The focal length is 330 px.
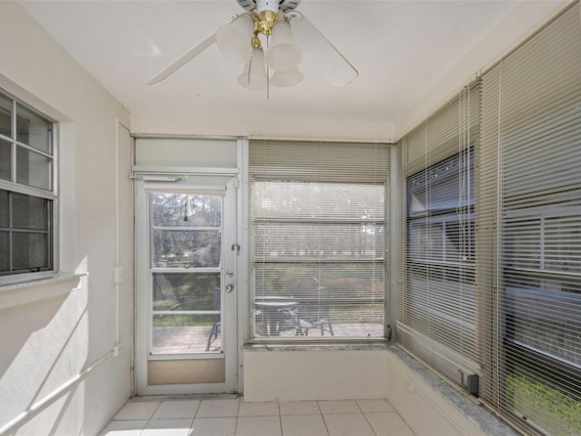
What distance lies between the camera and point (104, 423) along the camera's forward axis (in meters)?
2.49

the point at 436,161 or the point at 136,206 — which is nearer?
the point at 436,161

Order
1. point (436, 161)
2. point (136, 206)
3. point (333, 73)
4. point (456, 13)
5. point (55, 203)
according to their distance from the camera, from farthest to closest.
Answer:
point (136, 206) → point (436, 161) → point (55, 203) → point (456, 13) → point (333, 73)

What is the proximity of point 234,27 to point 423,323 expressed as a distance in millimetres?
2370

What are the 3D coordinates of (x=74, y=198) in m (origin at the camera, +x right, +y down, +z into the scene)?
(-1.35, -0.12, 2.10)

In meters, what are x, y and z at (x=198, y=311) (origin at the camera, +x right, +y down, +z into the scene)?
(-0.85, 0.87, 3.10)

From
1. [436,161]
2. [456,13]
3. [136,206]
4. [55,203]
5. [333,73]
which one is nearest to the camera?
[333,73]

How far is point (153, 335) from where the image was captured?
3.07 meters

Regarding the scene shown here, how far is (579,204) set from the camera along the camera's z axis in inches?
50.1

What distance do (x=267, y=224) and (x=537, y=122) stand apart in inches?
85.0

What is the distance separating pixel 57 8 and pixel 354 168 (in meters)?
2.39

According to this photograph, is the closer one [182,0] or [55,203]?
[182,0]

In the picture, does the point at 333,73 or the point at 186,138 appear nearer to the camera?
the point at 333,73

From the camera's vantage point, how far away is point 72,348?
6.77 ft

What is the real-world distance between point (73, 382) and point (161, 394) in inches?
44.9

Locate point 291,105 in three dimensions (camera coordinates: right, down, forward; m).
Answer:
(0.01, -0.95, 2.83)

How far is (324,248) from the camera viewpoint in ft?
10.2

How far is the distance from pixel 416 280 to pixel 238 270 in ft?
5.14

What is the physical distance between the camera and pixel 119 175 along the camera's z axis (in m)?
2.78

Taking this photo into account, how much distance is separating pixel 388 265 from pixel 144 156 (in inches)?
98.9

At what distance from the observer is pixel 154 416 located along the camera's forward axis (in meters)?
2.67

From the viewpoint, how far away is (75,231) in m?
2.11

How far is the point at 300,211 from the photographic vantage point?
10.2 feet
